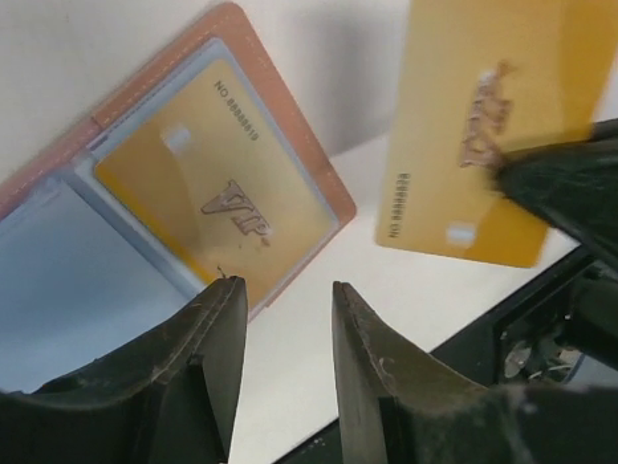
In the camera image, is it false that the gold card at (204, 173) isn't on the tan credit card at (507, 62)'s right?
No.
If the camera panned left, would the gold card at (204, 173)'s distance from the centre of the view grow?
No.
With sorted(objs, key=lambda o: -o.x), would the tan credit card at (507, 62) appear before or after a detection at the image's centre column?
Before.
